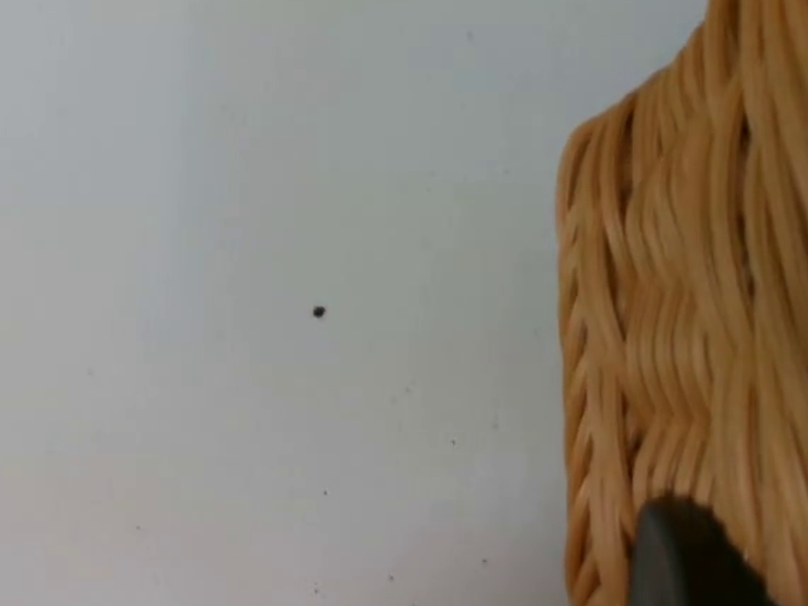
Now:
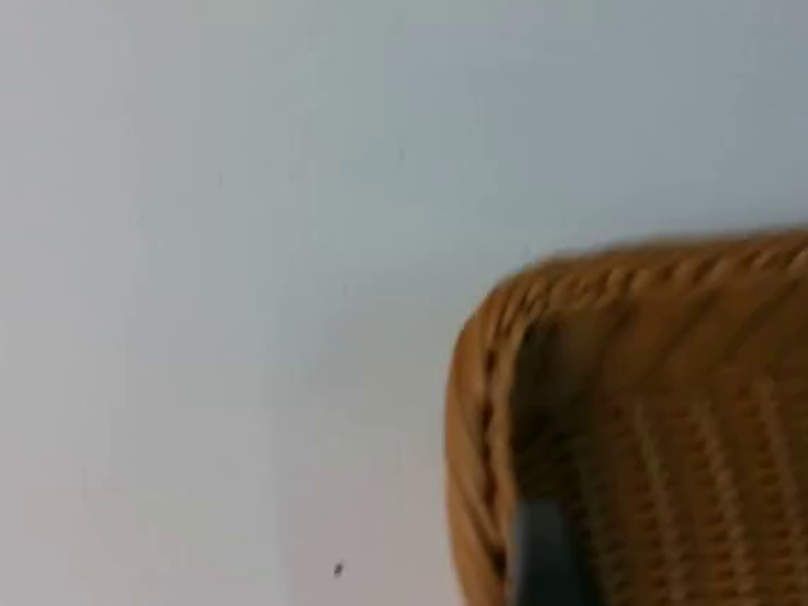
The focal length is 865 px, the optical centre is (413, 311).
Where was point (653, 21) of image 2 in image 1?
out of view
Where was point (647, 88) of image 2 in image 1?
out of view
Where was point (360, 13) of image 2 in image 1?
out of view
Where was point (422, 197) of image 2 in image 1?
out of view
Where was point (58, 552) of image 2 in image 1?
out of view
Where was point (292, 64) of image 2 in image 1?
out of view
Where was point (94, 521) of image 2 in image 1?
out of view
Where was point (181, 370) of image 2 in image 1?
out of view
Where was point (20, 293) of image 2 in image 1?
out of view
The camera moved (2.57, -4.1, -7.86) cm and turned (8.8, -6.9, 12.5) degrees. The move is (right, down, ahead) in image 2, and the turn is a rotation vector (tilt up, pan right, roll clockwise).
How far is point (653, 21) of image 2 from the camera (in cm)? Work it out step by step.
Same point in image 1: out of view, so can't triangulate
Depth by eye: about 31.6 cm
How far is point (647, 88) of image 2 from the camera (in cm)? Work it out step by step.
Same point in image 1: out of view, so can't triangulate
Depth by eye: about 30.9 cm
